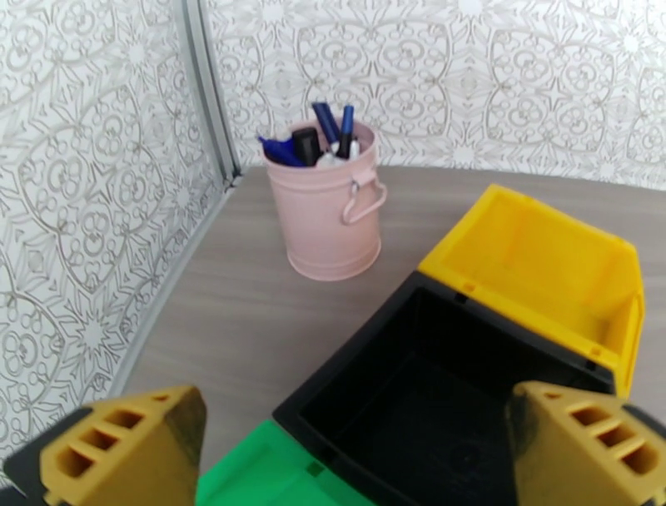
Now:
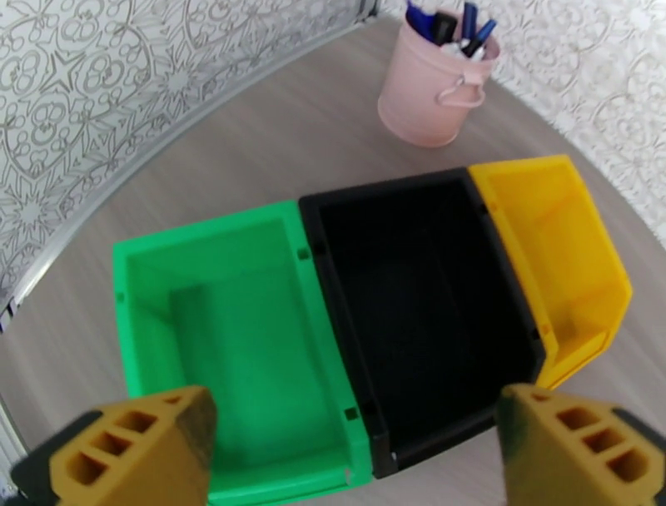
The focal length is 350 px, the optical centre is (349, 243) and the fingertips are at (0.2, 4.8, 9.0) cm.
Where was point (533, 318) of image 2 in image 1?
[576, 353]
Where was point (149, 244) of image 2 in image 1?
out of view
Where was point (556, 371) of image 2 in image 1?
[622, 371]
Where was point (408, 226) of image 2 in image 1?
[395, 363]
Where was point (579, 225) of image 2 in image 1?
[549, 233]
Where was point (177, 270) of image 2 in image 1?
out of view
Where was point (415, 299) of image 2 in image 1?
[449, 421]
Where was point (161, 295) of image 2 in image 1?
out of view
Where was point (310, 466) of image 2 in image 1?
out of view
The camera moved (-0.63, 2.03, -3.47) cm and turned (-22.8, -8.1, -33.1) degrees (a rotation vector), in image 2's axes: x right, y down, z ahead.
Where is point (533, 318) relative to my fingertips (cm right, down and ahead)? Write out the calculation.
Same point in image 1: (576, 353)
Lens distortion: too large to triangulate
Depth by eye: about 19.3 cm
Right of the camera: about 11.6 cm
Down from the camera: about 4.7 cm
Offset = (right, down, depth) - fingertips = (11.6, 4.7, 19.3) - (0.2, 4.8, 9.0) = (11.4, -0.1, 10.3) cm
Between the fingers? no
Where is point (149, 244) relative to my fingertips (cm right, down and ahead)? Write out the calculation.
Same point in image 1: out of view, so can't triangulate
Depth by eye: about 18.3 cm
Right of the camera: about -12.0 cm
Down from the camera: about 0.1 cm
Offset = (right, down, depth) - fingertips = (-12.0, 0.1, 18.3) - (0.2, 4.8, 9.0) = (-12.2, -4.7, 9.3) cm
Between the fingers? no
